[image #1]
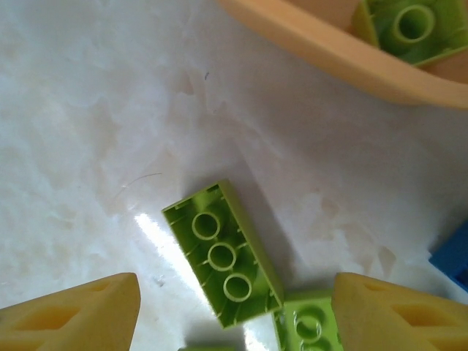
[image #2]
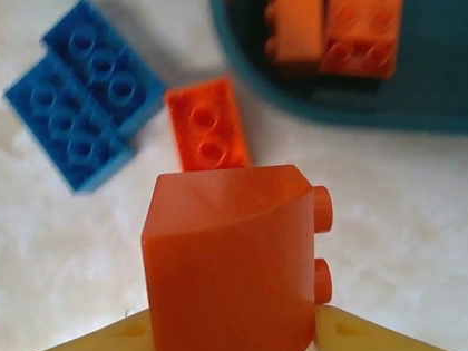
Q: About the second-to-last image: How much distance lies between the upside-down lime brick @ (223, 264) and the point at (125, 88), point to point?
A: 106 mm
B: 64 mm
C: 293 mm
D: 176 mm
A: A
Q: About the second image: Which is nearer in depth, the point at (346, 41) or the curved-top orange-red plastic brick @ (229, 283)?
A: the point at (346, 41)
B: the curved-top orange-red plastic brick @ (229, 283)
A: B
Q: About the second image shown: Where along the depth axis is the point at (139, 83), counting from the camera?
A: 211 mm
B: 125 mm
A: A
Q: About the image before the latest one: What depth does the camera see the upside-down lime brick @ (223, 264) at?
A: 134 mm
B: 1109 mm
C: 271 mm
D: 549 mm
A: A
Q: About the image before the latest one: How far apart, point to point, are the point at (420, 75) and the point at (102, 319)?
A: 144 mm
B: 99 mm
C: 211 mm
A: B
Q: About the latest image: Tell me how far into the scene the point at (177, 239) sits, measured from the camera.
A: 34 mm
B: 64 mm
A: B
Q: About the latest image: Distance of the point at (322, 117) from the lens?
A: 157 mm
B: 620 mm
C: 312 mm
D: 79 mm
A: A
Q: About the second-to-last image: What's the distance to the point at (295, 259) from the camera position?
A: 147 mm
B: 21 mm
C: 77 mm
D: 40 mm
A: A
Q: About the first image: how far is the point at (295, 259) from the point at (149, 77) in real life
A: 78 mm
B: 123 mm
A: B
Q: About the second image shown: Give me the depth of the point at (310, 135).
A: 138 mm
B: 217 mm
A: B
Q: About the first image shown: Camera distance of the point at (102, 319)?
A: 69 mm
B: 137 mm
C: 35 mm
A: A
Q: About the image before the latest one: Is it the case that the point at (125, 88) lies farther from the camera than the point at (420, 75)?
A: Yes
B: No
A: A
